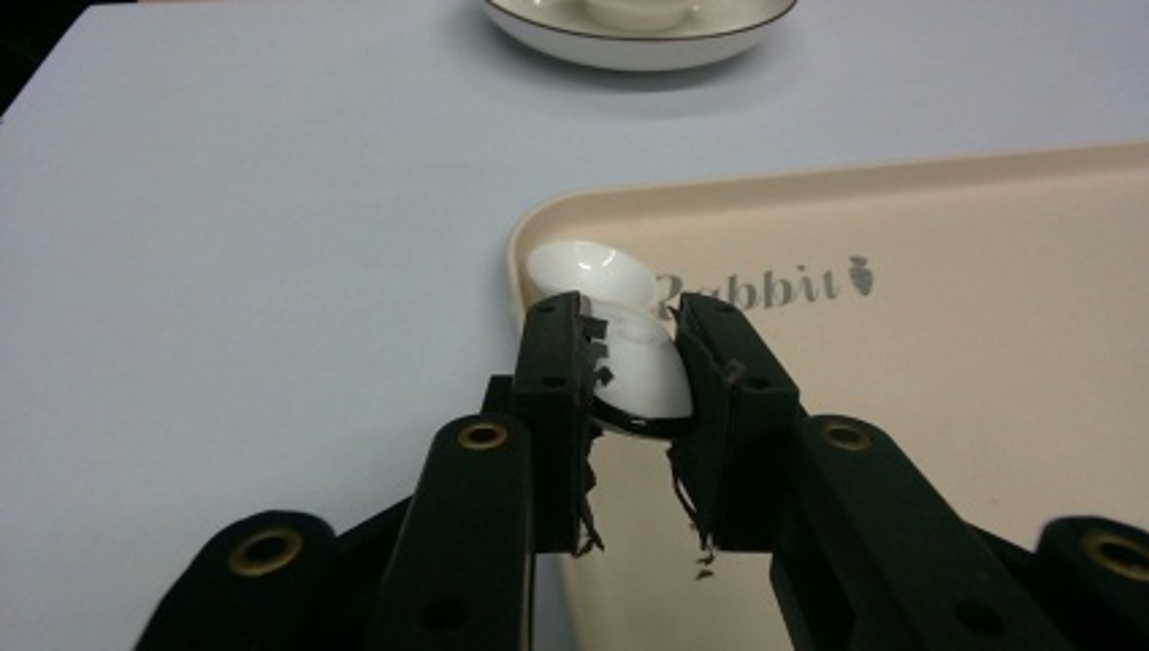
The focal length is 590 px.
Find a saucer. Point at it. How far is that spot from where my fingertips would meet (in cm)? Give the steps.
Where the fingertips would meet: at (624, 365), depth: about 11.4 cm
Saucer: at (643, 55), depth: about 27.3 cm
Ahead = object depth - fingertip depth = 27.3 - 11.4 = 15.9 cm
Right of the fingertips: about 2.2 cm
Down from the fingertips: about -13.3 cm
Total distance = sqrt(ahead^2 + right^2 + down^2) = sqrt(15.9^2 + 2.2^2 + (-13.3)^2) = 20.8 cm
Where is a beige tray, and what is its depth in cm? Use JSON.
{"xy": [936, 283], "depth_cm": 21.1}
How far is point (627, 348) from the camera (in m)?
0.10
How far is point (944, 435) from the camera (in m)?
0.17
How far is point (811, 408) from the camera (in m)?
0.18
